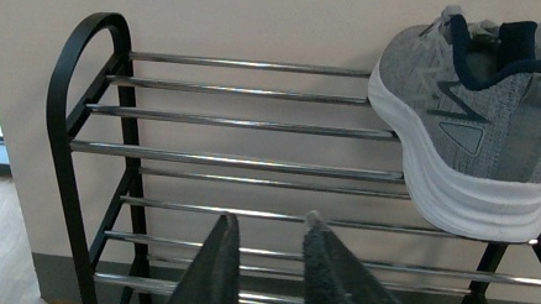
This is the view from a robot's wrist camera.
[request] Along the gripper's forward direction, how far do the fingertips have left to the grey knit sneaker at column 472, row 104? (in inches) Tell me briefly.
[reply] Approx. 7.0 inches.
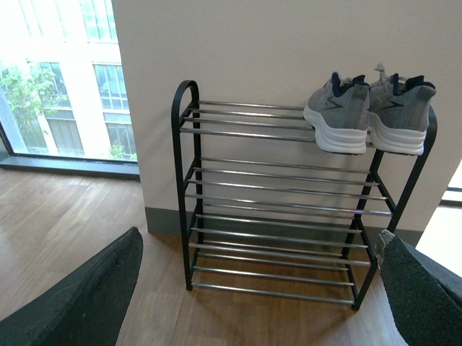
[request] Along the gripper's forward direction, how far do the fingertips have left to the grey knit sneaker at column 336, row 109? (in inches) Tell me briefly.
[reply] Approx. 14.6 inches.
